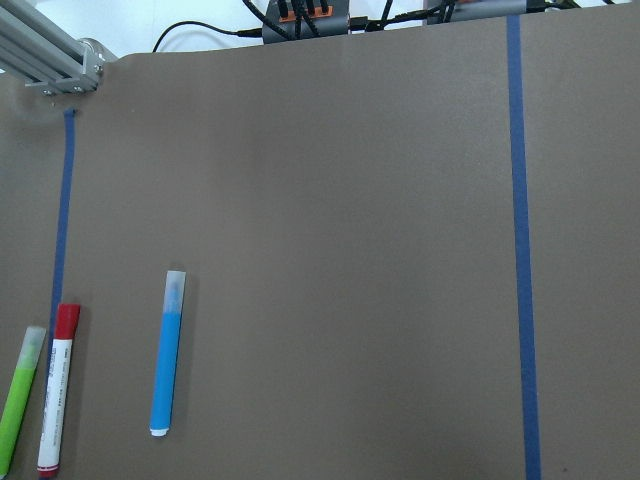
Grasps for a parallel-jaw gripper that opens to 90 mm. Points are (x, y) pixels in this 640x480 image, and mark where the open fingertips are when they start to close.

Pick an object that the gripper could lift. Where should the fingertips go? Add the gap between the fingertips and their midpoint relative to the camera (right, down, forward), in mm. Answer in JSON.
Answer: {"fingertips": [[152, 349], [190, 352]], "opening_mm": 35, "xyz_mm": [-125, 94, 387]}

